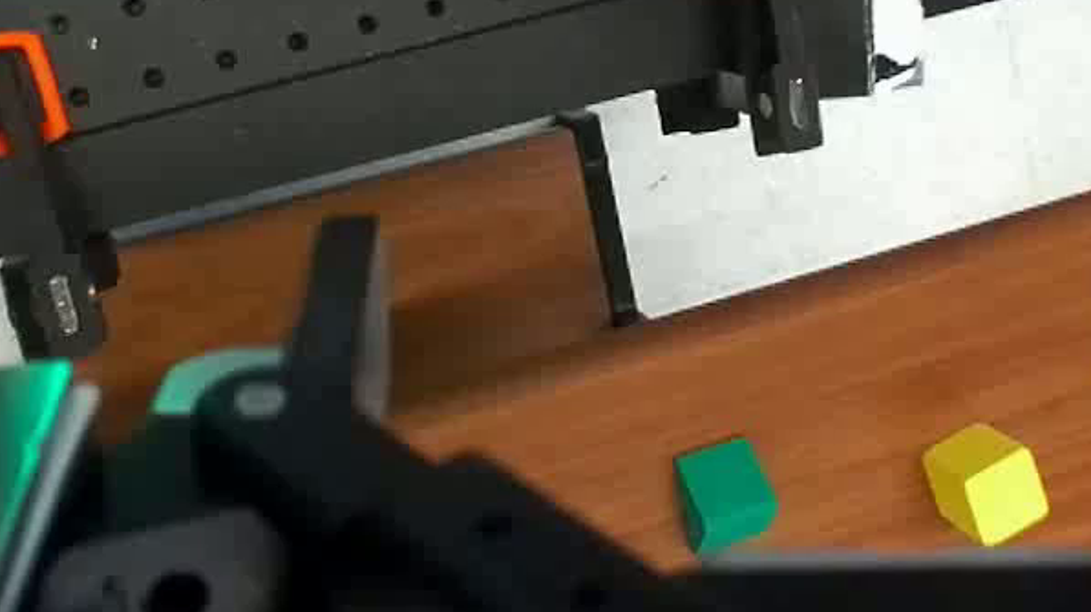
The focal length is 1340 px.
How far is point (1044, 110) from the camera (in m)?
1.395
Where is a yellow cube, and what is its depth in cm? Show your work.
Location: (989, 485)
Edges: (934, 505), (1036, 466)
Span in pixels = √((1036 − 934)² + (505 − 466)²) = 109 px
Physical span ≈ 4.1 cm
Distance from the camera = focal length × physical span ÷ span in pixels = 1340 × 4.1 ÷ 109 = 50.4 cm
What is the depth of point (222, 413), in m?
0.111
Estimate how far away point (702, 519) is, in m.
0.482
